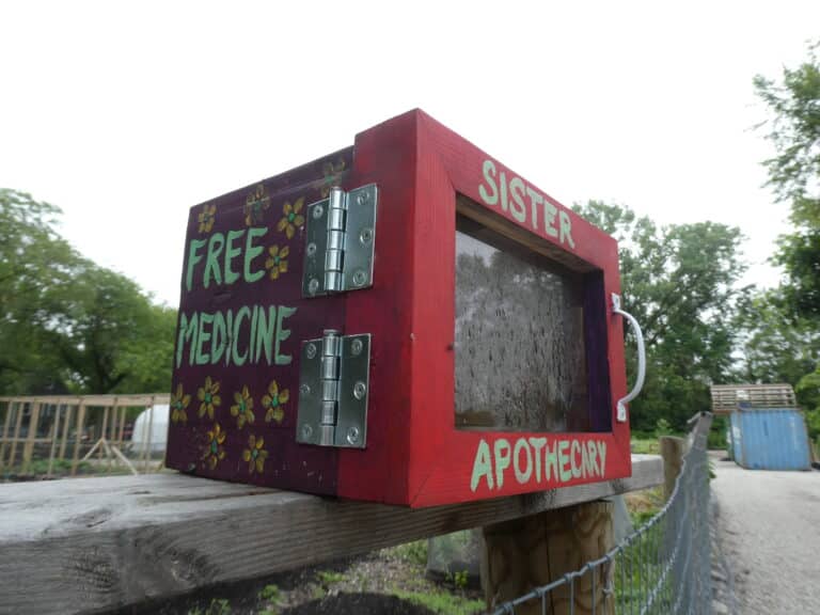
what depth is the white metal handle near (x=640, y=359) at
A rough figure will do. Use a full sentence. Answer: From where the picture was taken, the white metal handle near (x=640, y=359) is about 64cm away.
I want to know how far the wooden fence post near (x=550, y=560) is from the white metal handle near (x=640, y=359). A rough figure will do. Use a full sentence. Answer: A straight line from the wooden fence post near (x=550, y=560) to the white metal handle near (x=640, y=359) would be 33cm long.
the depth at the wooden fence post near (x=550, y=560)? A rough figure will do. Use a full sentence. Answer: From the lens, the wooden fence post near (x=550, y=560) is about 84cm away.
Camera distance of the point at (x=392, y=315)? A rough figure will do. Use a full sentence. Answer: The point at (x=392, y=315) appears at a camera distance of 46cm.
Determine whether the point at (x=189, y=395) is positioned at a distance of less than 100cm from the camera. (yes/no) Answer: yes
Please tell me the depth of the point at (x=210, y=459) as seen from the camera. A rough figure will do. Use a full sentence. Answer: In camera coordinates, the point at (x=210, y=459) has a depth of 55cm.
